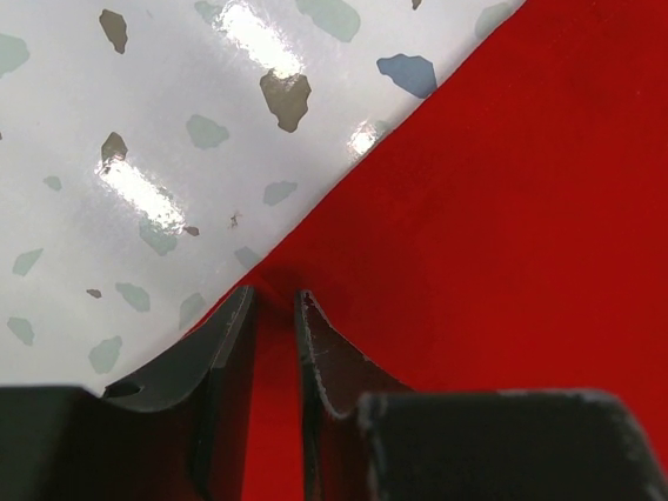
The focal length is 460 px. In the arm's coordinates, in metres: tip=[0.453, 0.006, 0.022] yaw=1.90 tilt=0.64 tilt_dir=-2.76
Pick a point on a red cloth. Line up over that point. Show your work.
Red cloth: pixel (488, 254)
Spot straight below the gripper: (275, 292)
Gap right in the picture ~ 0.070 m
Gap up in the picture ~ 0.014 m
Picture right, in the arm's axes = (cos(yaw), sin(yaw)) = (cos(1.90), sin(1.90)) = (-0.323, 0.946)
Picture up, in the arm's axes = (-sin(yaw), cos(yaw)) = (-0.946, -0.323)
Move = gap right * picture right + gap up * picture up = 0.070 * (-0.323, 0.946) + 0.014 * (-0.946, -0.323) = (-0.036, 0.062) m
New position = tip + move = (0.453, 0.006) + (-0.036, 0.062) = (0.417, 0.068) m
Length of the move = sqrt((-0.036)**2 + 0.062**2) = 0.072 m
Lined up before moving (within 0.02 m)? 0.072 >= 0.02, so no
